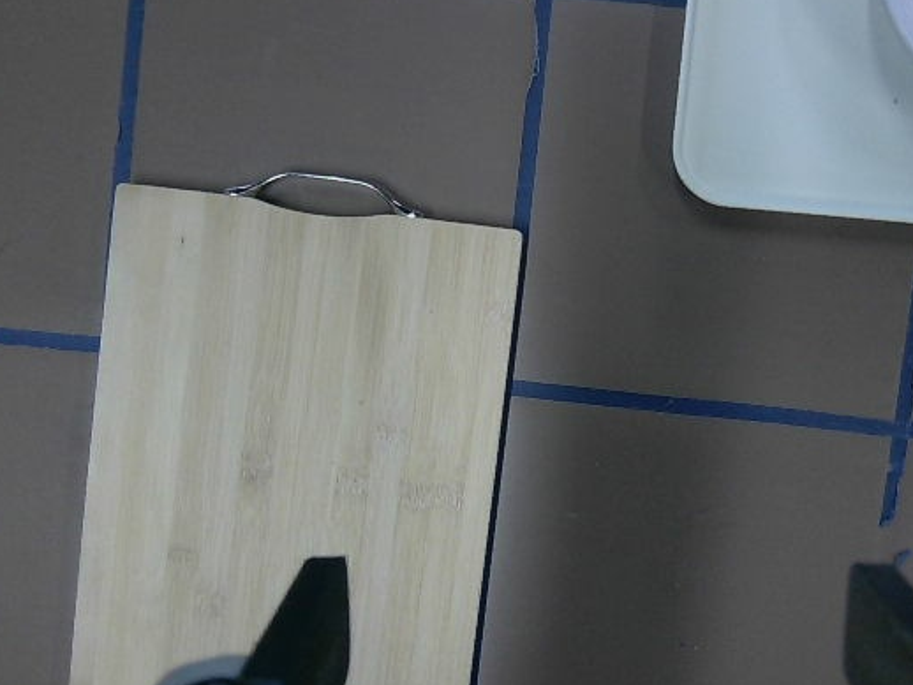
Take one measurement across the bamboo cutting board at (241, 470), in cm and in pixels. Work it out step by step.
True size ≈ 23.6 cm
Edge pixels: (91, 455), (490, 496)
Size in the image = √((490 − 91)² + (496 − 455)²) = 401 px
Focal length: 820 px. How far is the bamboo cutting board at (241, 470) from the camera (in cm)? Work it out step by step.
Distance from the camera = focal length × true size ÷ size in the image = 820 × 23.6 ÷ 401 = 48.3 cm
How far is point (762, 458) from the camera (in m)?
0.487
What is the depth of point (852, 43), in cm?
47.5
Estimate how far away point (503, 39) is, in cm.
48.0
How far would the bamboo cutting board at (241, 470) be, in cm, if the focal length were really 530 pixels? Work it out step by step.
Distance from the camera = focal length × true size ÷ size in the image = 530 × 23.6 ÷ 401 = 31.2 cm
